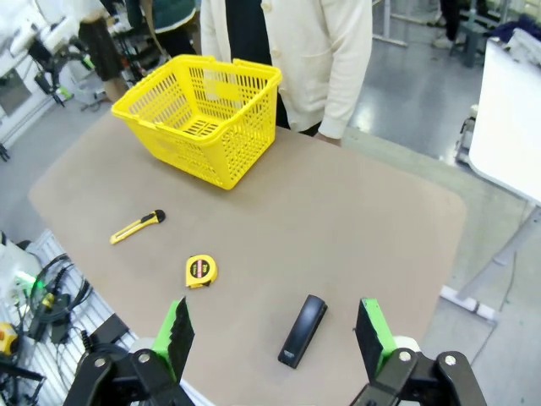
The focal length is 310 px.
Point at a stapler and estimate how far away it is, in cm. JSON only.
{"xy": [303, 331], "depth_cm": 43.3}
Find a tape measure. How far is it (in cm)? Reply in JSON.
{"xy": [200, 271], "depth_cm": 54.7}
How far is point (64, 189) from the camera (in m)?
0.793
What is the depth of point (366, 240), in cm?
55.5
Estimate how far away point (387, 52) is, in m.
2.719
